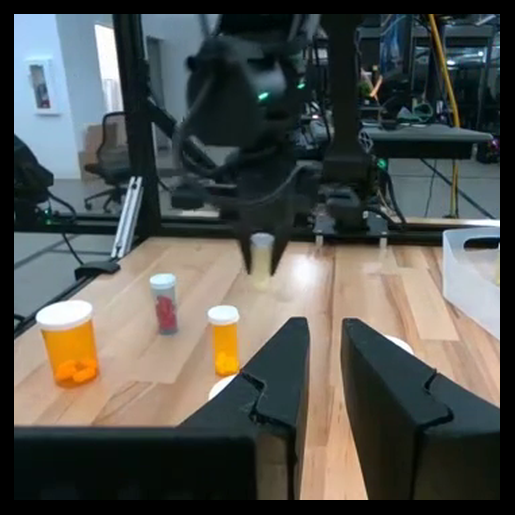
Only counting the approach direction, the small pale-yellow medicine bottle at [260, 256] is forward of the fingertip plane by 34.0 centimeters.
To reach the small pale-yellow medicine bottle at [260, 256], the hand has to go left.
